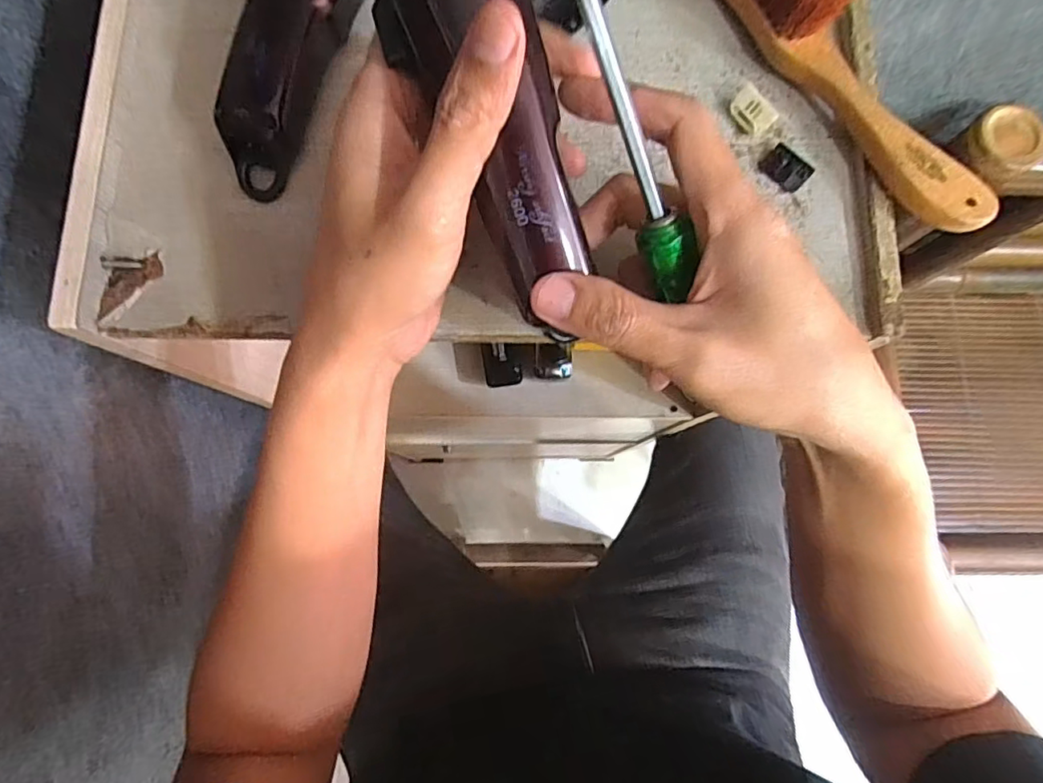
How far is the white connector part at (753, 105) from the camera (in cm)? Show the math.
Endpoints: (734, 94), (768, 130)
True size ≈ 2.5 cm
Size in pixels = sqrt((768 - 734)^2 + (130 - 94)^2) = 50 px
Focal length ≈ 560 px
Depth = focal length * true size / size in pixels = 560 * 2.5 / 50 = 28.0 cm
